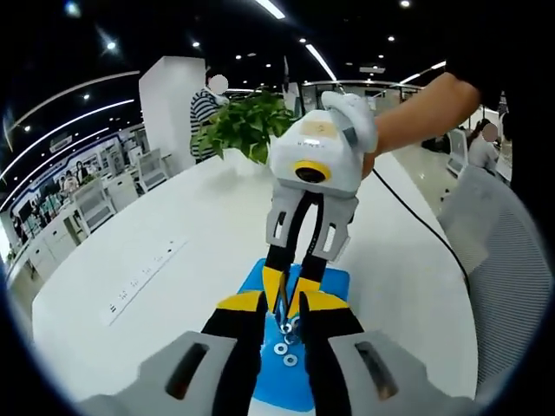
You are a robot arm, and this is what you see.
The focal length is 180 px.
What's the distance to the point at (186,248) from the camera position? Answer: 14.2 in
please estimate depth for the point at (424,224) Answer: 12.5 in
How far from the camera would you say the point at (166,117) is? Answer: 91.2 in
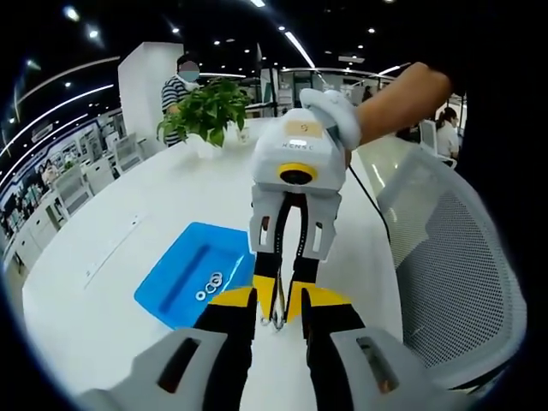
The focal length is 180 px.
What's the distance to the point at (342,242) from the camera position? Answer: 11.8 in
please estimate depth for the point at (254,358) Answer: 6.0 in
How far from the camera would you say the point at (312,181) is? Answer: 5.1 in
